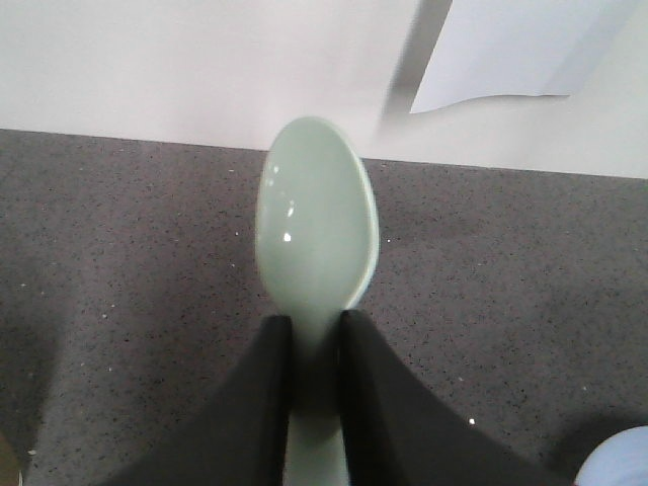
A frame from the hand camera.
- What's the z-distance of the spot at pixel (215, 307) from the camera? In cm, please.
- 42.3 cm.
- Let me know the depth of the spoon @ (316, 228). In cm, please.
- 12.9 cm.
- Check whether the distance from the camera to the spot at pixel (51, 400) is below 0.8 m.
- Yes.
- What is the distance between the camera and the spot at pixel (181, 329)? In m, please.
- 0.408 m.
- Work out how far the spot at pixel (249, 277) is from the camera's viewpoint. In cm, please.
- 44.5 cm.
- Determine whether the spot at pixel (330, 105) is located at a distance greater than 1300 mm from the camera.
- No.
